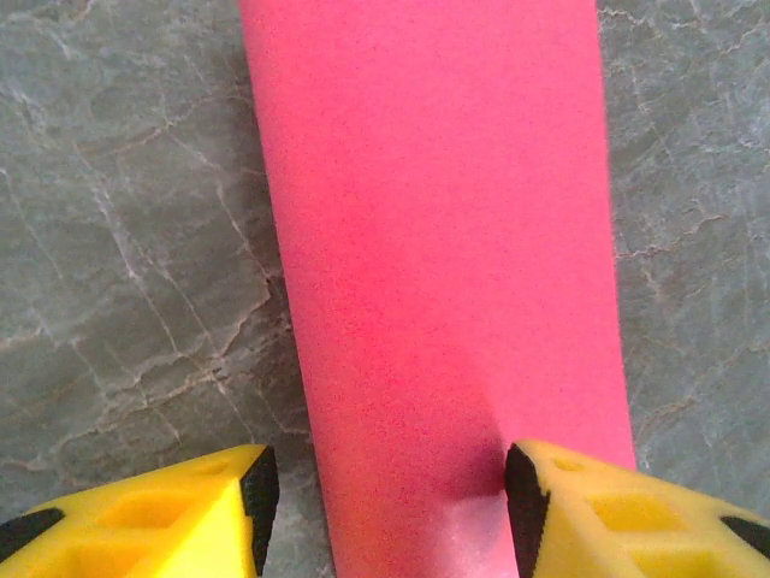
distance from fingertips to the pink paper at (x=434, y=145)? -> approx. 2.5 inches
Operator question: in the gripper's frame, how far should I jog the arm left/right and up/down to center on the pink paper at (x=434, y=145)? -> 0.3 inches to the right, then 2.3 inches up
